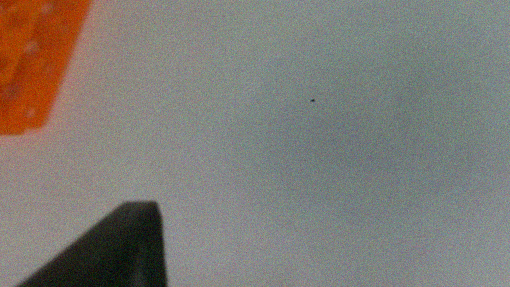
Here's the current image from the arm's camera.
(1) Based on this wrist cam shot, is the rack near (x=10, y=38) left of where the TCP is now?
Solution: yes
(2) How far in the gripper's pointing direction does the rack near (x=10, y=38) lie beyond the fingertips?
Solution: approx. 32.3 cm
